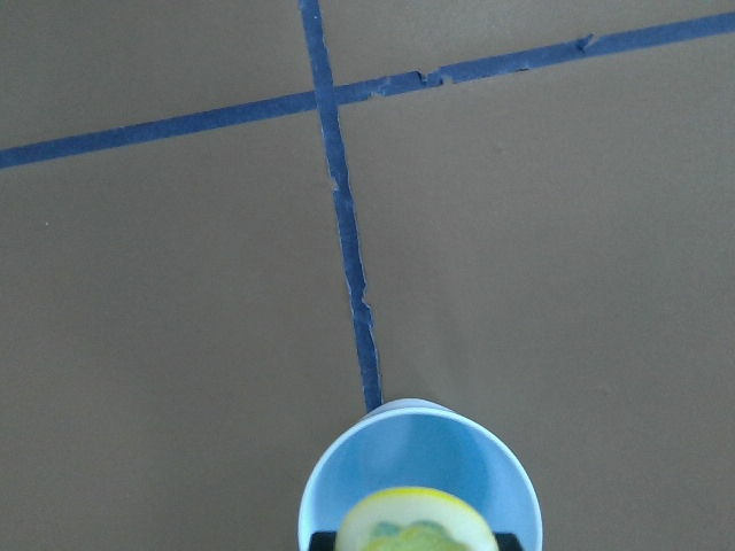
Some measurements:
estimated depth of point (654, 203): 25.4 centimeters
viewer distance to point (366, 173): 26.3 centimeters
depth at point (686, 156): 25.5 centimeters
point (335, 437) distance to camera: 25.6 centimeters
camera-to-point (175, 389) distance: 26.1 centimeters
